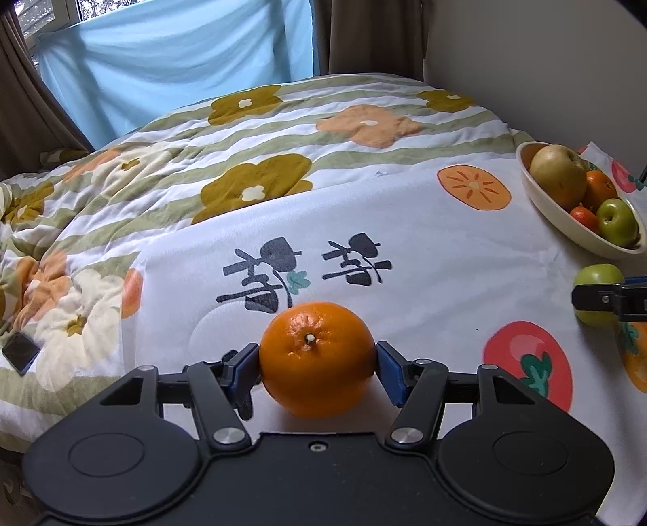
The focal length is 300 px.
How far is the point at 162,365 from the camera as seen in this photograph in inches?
7.26

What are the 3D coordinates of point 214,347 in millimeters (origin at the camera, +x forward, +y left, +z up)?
(193, 70, -45)

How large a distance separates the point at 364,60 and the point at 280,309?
146.1 centimetres

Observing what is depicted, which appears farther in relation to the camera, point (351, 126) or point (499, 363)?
point (351, 126)

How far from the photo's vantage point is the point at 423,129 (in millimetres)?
754

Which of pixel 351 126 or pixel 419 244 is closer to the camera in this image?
pixel 419 244

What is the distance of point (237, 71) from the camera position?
3.790 ft

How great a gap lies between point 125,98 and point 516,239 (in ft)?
5.17

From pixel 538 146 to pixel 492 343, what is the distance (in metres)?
0.30

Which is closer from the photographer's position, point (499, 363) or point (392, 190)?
point (499, 363)

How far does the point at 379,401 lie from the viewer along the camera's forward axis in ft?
0.55

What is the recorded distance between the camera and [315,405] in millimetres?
127

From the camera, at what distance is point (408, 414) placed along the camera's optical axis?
2.79 inches

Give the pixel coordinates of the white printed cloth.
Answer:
[425, 251]

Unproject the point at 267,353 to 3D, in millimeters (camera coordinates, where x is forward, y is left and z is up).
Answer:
(132, 23, -33)

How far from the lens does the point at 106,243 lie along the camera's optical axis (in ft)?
1.91

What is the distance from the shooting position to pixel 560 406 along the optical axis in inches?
5.67

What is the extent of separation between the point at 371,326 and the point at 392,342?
17 mm
